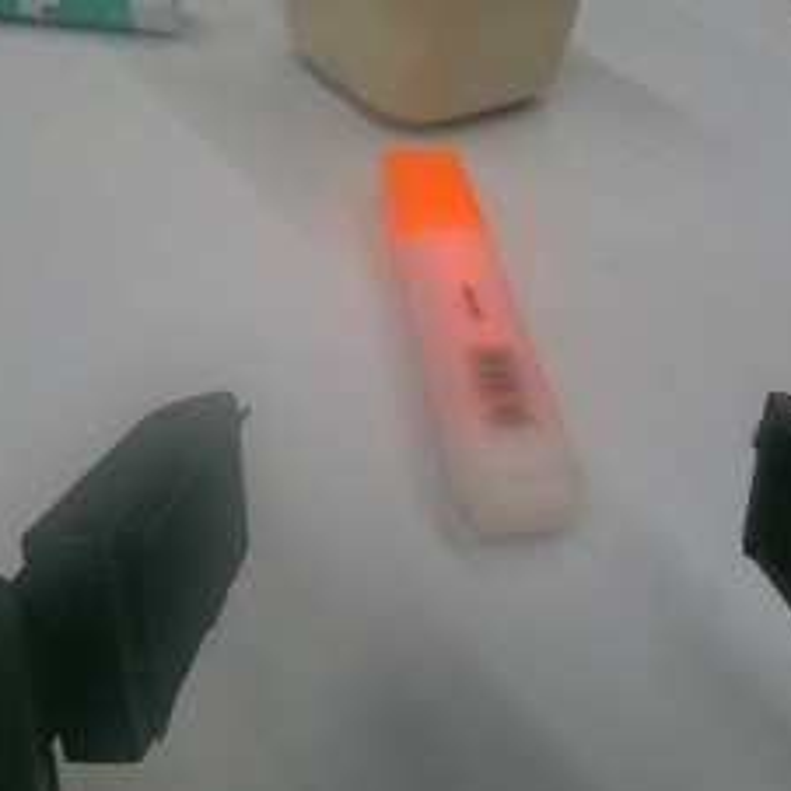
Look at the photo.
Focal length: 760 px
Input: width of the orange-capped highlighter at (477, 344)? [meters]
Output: approx. 0.024 meters
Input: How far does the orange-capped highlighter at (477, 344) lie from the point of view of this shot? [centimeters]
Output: approx. 16.3 centimeters
